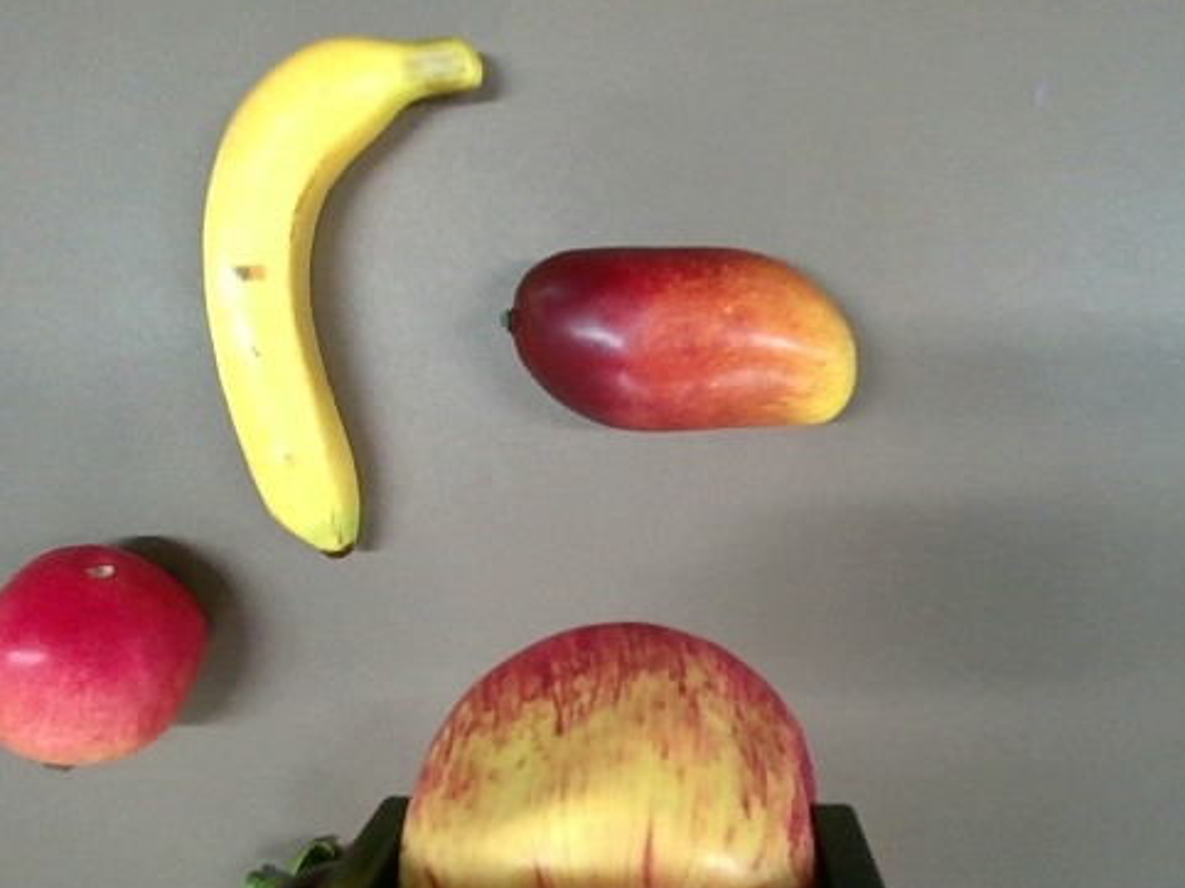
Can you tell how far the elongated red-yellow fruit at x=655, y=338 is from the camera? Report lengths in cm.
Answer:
31.2 cm
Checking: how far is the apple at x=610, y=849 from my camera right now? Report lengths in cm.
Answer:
12.2 cm
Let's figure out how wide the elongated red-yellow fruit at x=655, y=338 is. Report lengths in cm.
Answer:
6.0 cm
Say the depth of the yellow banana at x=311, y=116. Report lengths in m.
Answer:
0.322 m
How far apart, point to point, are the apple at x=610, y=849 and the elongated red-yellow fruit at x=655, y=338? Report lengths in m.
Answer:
0.215 m
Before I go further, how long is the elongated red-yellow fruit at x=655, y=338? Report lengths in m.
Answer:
0.116 m
